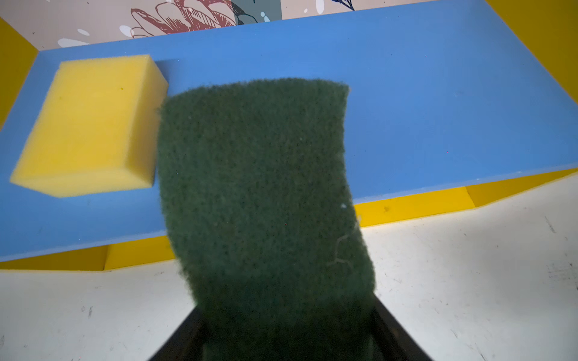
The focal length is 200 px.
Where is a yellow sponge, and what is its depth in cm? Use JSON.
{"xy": [89, 151], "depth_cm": 13.3}
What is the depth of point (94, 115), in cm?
14.3
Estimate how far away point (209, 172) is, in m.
0.069
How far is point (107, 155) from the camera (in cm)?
13.1
